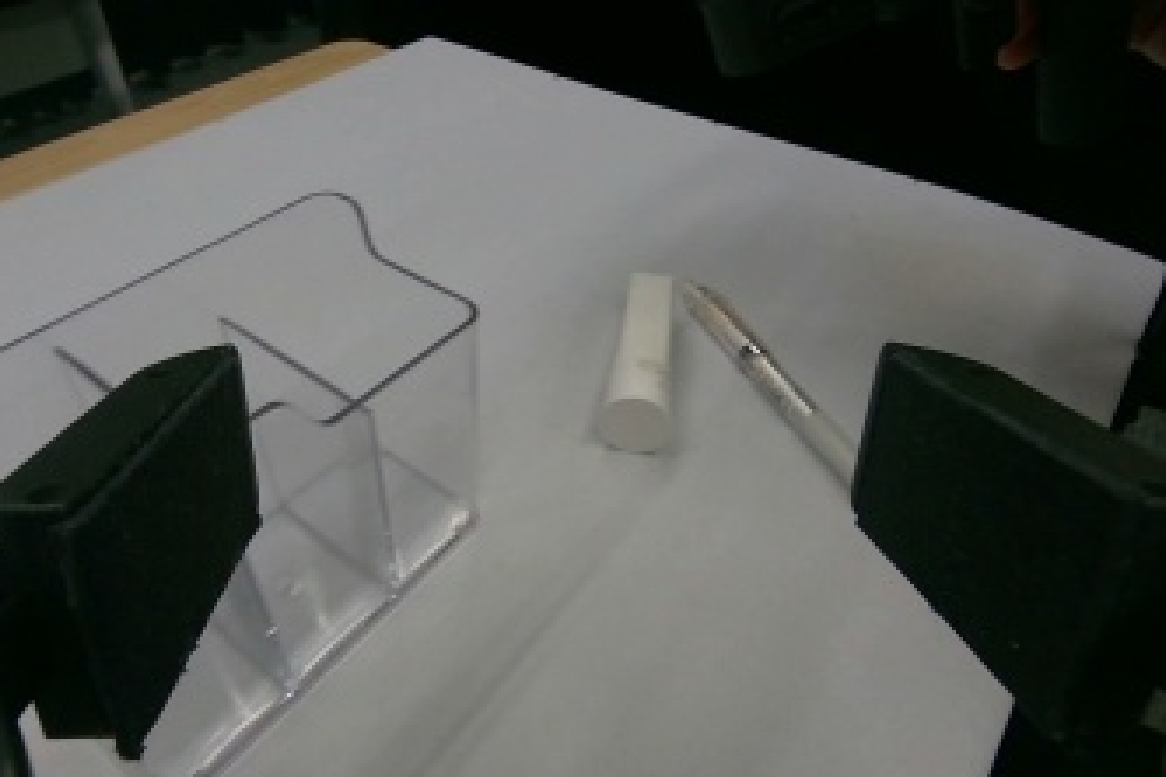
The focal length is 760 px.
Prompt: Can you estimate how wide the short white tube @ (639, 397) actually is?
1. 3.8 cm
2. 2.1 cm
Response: 2. 2.1 cm

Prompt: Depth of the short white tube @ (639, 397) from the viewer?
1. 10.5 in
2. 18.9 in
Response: 1. 10.5 in

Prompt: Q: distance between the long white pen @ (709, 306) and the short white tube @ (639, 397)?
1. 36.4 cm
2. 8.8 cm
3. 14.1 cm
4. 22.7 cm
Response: 2. 8.8 cm

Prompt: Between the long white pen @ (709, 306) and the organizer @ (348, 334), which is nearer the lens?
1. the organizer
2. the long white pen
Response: 1. the organizer

